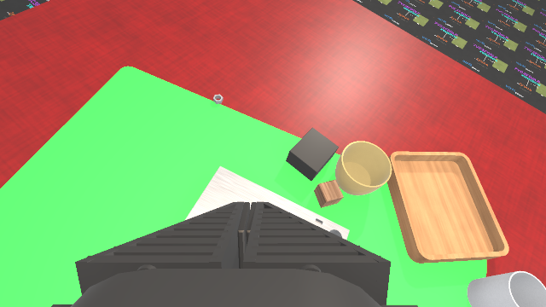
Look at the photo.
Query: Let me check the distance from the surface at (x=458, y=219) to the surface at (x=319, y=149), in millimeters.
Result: 217
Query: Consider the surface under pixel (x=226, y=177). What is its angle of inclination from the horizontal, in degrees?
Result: 0
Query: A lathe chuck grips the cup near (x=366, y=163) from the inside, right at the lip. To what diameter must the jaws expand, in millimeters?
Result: 64
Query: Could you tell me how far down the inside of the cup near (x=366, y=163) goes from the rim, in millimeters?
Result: 44
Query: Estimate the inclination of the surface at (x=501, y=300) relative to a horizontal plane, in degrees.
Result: 90
